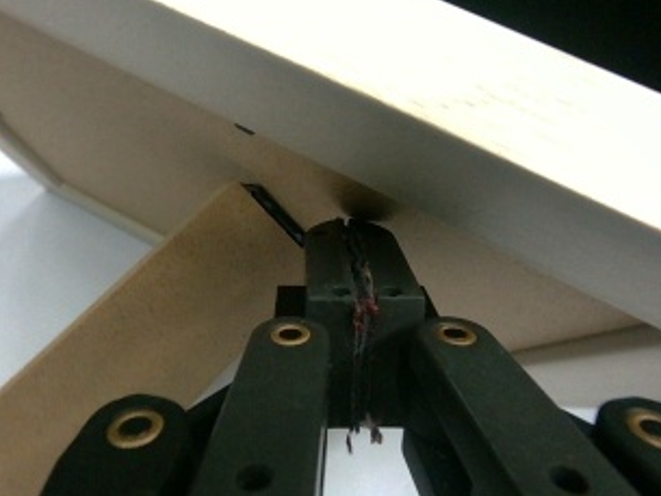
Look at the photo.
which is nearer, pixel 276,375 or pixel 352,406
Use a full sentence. Measured from the camera, the closer of pixel 276,375 and pixel 352,406 is pixel 276,375.
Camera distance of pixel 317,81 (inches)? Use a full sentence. Pixel 317,81 has a depth from the camera of 2.5 inches.
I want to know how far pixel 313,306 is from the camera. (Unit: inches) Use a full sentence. The distance from the camera to pixel 313,306 is 3.2 inches.
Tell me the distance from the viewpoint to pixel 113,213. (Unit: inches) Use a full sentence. The distance from the camera to pixel 113,213 comes out to 9.8 inches.
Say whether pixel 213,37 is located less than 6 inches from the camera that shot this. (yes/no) yes
